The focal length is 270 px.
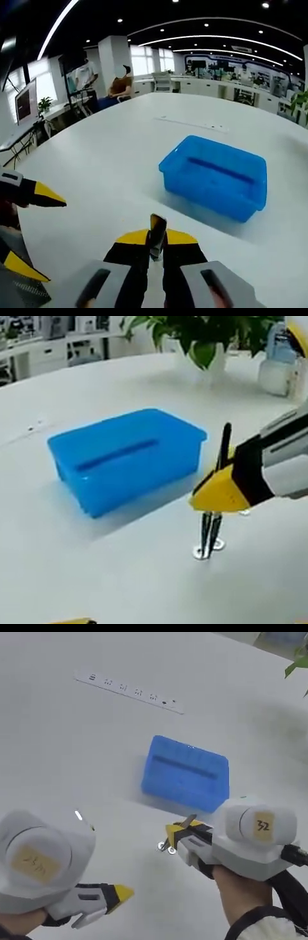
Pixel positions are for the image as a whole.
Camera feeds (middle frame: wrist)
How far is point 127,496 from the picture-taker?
292 mm

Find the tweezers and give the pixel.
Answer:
(224, 445)

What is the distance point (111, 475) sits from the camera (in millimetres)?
265

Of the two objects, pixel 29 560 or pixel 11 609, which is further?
pixel 29 560

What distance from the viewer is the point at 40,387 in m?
0.762

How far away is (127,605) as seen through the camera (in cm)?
19.3

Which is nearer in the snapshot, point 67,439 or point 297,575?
point 297,575

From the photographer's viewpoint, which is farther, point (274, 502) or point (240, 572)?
point (274, 502)

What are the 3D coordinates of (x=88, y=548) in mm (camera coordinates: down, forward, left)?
(73, 244, 64)

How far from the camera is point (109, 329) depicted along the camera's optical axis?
303.0 cm

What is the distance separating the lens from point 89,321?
111.58 inches

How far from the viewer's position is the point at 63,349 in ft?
7.648

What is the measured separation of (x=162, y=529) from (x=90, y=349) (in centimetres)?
399.7

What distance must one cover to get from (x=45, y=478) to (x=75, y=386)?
0.467m

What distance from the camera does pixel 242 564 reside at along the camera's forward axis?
220 millimetres

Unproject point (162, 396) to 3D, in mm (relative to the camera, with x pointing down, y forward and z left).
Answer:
(-170, 609, -16)

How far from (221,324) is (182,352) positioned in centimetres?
13.4

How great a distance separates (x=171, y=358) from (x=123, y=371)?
28.8 centimetres
